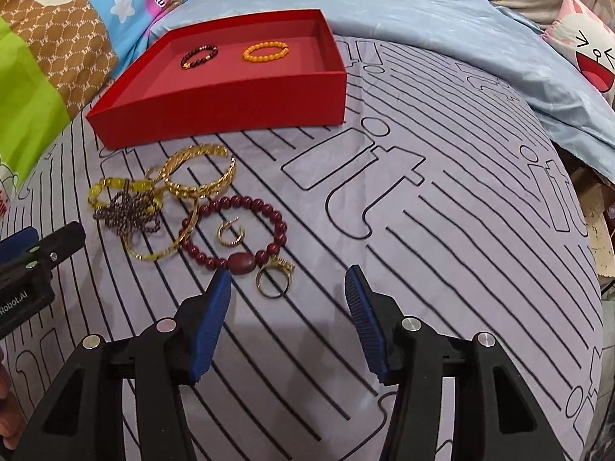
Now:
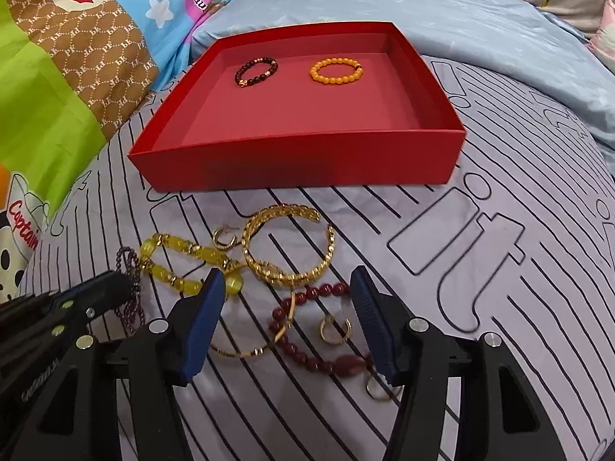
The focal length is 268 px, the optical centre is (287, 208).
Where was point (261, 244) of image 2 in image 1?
[180, 174]
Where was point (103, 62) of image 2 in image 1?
[71, 51]
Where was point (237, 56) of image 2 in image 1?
[185, 44]
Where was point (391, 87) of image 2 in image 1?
[311, 61]
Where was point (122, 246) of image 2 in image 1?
[76, 194]
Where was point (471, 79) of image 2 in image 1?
[393, 53]
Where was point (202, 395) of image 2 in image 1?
[122, 300]
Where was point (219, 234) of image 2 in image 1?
[150, 172]
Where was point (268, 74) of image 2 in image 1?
[208, 58]
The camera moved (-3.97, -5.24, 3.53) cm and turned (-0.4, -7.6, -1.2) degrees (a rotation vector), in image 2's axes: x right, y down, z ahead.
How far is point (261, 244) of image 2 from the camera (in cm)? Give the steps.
In image 1: (180, 174)
Lens distortion: too large to triangulate
Depth by eye ≈ 17.4 cm
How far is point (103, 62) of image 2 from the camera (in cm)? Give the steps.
In image 1: (71, 51)
Lens distortion: too large to triangulate
Depth by eye ≈ 27.9 cm
